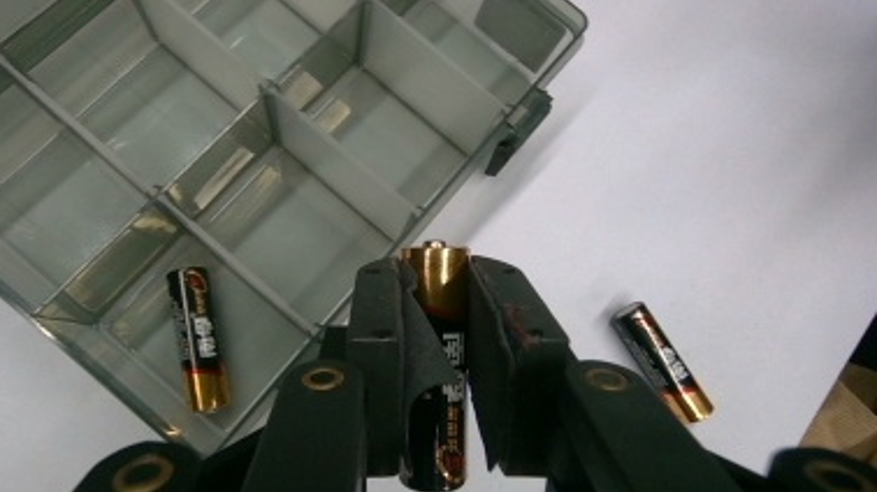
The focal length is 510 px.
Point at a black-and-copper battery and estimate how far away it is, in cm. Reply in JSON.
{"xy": [636, 326], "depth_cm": 19.4}
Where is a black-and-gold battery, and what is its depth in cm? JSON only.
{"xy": [435, 460], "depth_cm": 8.8}
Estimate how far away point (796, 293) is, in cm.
22.0
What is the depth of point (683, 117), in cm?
22.7
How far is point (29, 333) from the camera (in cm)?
17.5
